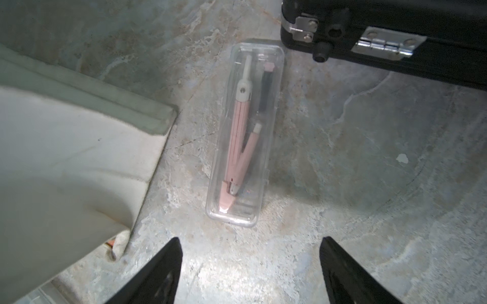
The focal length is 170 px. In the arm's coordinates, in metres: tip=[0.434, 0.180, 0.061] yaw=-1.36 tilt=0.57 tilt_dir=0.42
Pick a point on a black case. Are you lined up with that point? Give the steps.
Black case: pixel (449, 58)
Going straight down, the gripper lands at: (257, 217)
Gap right in the image ≈ 0.124 m
Gap up in the image ≈ 0.105 m
Image right, in the arm's axes = (cos(yaw), sin(yaw)) = (cos(-1.36), sin(-1.36)) = (0.209, -0.978)
Image up, in the arm's axes = (-sin(yaw), cos(yaw)) = (0.978, 0.209)
Move = gap right × image right + gap up × image up = 0.124 × (0.209, -0.978) + 0.105 × (0.978, 0.209) = (0.129, -0.099) m
Goal = tip + move = (0.434, 0.180) + (0.129, -0.099) = (0.563, 0.081) m
Distance to move = √(0.129² + (-0.099)²) = 0.163 m
Lined up (within 0.02 m)? 0.163 ≥ 0.02, so no
